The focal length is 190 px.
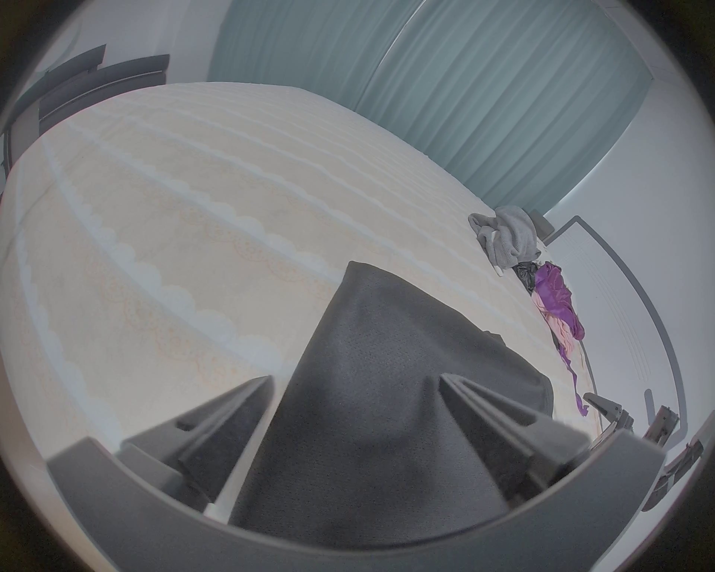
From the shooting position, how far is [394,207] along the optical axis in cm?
27.0

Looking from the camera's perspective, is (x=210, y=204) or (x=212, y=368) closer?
(x=212, y=368)

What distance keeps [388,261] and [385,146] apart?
1.845ft

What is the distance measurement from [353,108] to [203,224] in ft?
5.23

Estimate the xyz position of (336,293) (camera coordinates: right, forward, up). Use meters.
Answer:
(-0.015, 0.138, -0.005)

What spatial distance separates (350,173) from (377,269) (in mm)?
196

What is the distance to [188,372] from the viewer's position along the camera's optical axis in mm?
71

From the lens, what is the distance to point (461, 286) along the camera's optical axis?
236mm

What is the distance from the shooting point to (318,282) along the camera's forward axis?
13.8cm

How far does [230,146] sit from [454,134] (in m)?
1.51

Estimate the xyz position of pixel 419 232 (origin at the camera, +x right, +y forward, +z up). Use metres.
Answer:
(0.089, 0.261, 0.076)

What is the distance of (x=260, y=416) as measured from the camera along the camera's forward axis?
3.08 inches

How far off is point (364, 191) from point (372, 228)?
0.272 feet

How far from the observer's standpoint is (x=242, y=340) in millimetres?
94

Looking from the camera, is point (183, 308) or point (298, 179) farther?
point (298, 179)

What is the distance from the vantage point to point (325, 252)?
0.516 feet

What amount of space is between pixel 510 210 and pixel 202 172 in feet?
1.95

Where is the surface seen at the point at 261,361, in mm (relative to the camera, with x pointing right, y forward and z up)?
(-51, 93, -40)

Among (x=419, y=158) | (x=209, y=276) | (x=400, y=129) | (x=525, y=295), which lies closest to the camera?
(x=209, y=276)

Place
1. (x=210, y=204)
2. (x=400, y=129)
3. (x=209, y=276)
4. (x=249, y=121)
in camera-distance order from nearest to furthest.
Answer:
1. (x=209, y=276)
2. (x=210, y=204)
3. (x=249, y=121)
4. (x=400, y=129)

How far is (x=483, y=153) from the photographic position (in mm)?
1072

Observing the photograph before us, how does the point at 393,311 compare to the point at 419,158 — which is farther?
the point at 419,158

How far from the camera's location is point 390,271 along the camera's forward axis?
0.600 feet
